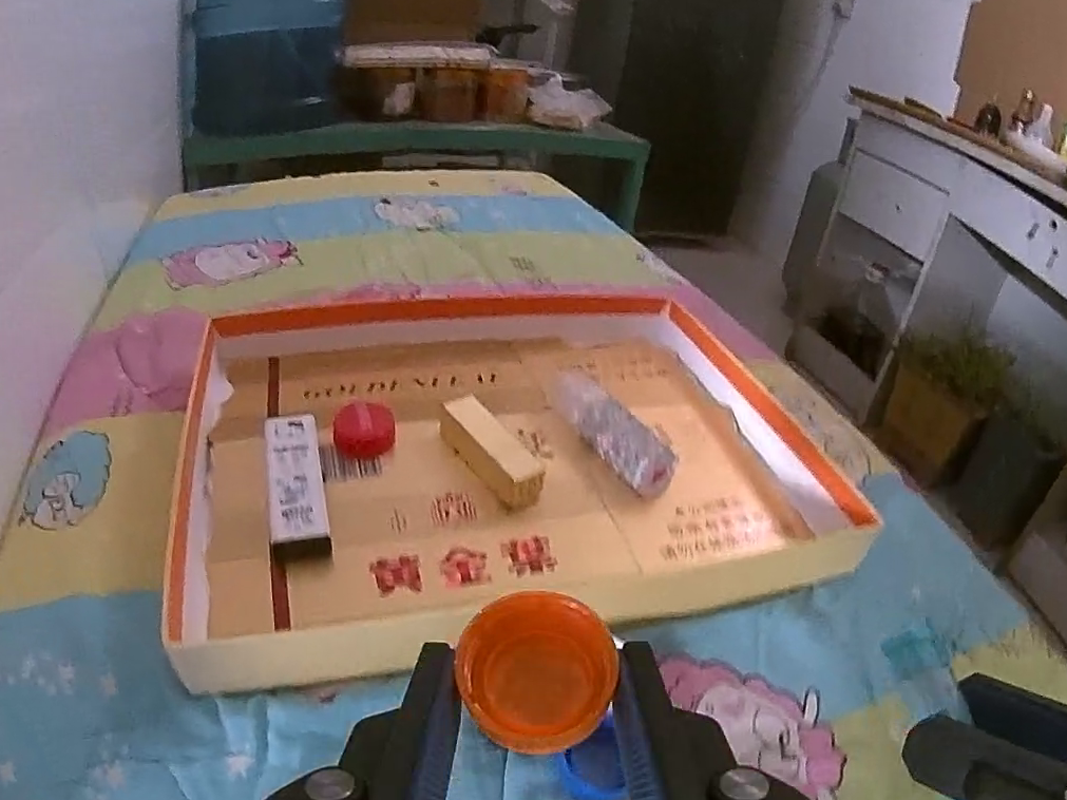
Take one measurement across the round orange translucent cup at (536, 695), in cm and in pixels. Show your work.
Actual size ≈ 3.1 cm
Edge pixels: (536, 591), (536, 754)
Apparent size = 754 - 591 = 163 px
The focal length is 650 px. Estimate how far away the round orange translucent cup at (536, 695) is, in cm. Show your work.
Distance from the camera = focal length * actual size / apparent size = 650 * 3.1 / 163 = 12.4 cm
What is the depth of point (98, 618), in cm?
20.9
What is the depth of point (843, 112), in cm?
177.4
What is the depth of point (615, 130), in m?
1.102
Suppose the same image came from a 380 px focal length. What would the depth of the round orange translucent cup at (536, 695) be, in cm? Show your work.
Distance from the camera = focal length * actual size / apparent size = 380 * 3.1 / 163 = 7.2 cm
